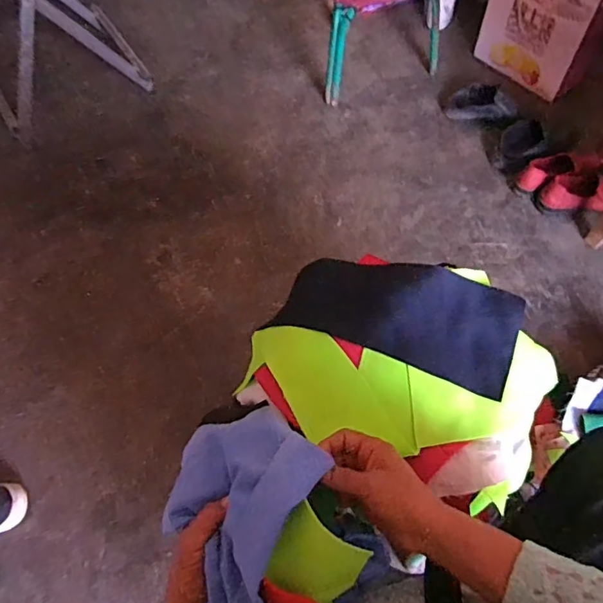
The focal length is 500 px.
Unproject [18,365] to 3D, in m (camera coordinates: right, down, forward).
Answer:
(-0.608, 0.137, 1.064)

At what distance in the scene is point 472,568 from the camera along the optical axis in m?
0.40

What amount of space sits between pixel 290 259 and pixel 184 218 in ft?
1.01

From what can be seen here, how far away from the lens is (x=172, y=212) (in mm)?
1276

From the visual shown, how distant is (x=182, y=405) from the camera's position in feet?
3.35

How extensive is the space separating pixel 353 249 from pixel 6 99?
3.351 feet

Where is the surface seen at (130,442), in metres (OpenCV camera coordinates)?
(-0.340, 0.280, 0.983)

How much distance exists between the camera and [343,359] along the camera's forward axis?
573mm

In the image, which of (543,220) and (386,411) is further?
(543,220)

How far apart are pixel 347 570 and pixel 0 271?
1137 millimetres

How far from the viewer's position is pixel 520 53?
54.65 inches

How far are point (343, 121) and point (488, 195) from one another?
44.5 centimetres

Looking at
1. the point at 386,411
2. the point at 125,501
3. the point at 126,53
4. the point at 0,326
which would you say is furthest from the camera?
the point at 126,53

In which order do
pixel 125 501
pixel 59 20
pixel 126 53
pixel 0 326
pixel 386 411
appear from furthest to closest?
pixel 126 53 → pixel 59 20 → pixel 0 326 → pixel 125 501 → pixel 386 411

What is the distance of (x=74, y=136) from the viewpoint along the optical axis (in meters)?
1.40

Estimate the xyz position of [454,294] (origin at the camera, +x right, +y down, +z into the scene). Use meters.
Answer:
(0.188, -0.008, 0.611)

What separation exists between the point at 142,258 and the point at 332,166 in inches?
21.26

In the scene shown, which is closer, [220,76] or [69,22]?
[69,22]

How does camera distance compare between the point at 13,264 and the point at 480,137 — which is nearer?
the point at 13,264

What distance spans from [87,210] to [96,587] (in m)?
0.90

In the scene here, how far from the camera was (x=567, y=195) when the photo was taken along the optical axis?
1144 millimetres

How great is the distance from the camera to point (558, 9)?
1.22 metres

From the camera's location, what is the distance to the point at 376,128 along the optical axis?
1419 millimetres
